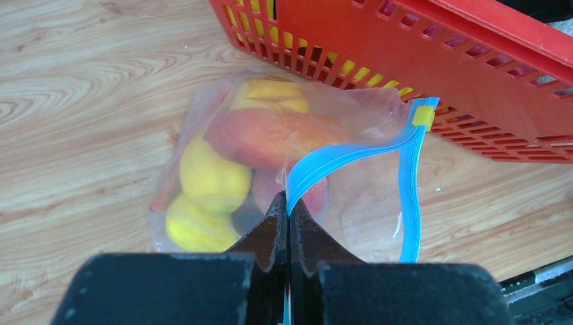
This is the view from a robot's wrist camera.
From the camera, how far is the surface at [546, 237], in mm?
387
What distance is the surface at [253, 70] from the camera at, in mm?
363
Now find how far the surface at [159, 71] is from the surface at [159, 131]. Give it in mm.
73
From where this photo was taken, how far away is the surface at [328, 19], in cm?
20.3
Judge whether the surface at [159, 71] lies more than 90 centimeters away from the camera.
no
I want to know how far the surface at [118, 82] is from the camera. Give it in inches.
13.6
